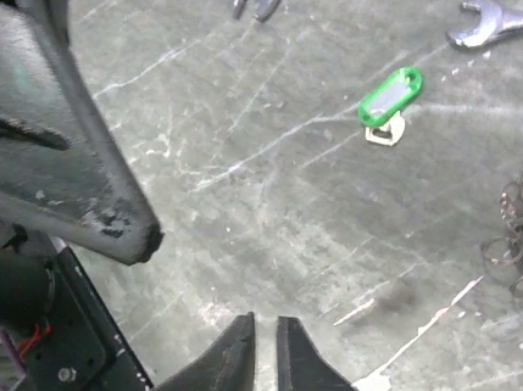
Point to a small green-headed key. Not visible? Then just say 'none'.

(389, 96)

